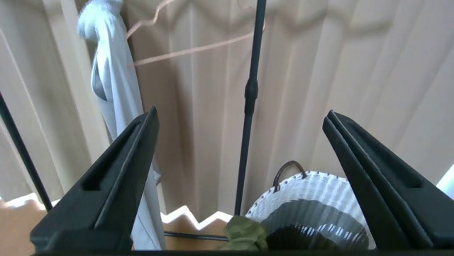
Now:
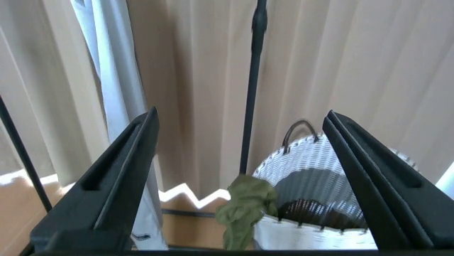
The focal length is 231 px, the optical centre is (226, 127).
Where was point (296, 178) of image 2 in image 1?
[286, 207]
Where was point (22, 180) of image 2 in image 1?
[33, 203]
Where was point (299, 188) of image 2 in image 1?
[289, 216]
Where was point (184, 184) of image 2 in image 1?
[185, 206]
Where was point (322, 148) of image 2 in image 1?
[310, 183]
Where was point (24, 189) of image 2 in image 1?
[36, 211]
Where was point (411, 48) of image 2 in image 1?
[387, 98]
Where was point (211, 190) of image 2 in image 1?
[210, 213]
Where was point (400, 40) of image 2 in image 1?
[377, 92]
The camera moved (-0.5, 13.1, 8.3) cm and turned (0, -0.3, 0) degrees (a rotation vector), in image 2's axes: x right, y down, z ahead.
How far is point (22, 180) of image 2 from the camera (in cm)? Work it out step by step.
In image 1: (33, 203)
Lens distortion: small
With the camera's turn undone = (33, 203) rotated by (0, 0.3, 0) degrees = (35, 203)
Parallax in y = 203 - 180 = 23 px
Pixels from centre = 203 - 127 = 76 px
Depth = (focal length * move down - pixels from centre * move ahead) / parallax = (231 * 13.1 - 76 * 8.3) / 23 = (3026.1 - 630.8) / 23 = 2395.3 / 23 = 104.1 cm
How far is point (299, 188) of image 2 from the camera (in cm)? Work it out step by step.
In image 1: (289, 216)
Lens distortion: small
With the camera's turn undone = (289, 216) rotated by (0, 0.3, 0) degrees = (290, 216)
Parallax in y = 216 - 188 = 28 px
Pixels from centre = 216 - 127 = 89 px
Depth = (focal length * move down - pixels from centre * move ahead) / parallax = (231 * 13.1 - 89 * 8.3) / 28 = (3026.1 - 738.7) / 28 = 2287.4 / 28 = 81.7 cm
